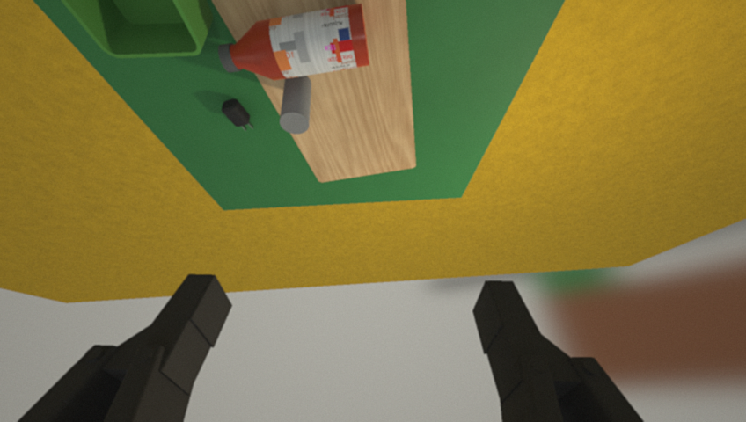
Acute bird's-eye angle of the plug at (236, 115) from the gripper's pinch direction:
76 deg
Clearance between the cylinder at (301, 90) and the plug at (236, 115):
0.077 metres
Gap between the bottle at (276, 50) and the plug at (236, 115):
0.070 metres
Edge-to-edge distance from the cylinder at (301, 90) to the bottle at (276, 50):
0.018 metres
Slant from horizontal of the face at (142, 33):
90 deg
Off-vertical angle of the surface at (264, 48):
54 deg
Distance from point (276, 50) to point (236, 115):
0.156 metres
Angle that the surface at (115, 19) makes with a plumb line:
0 deg
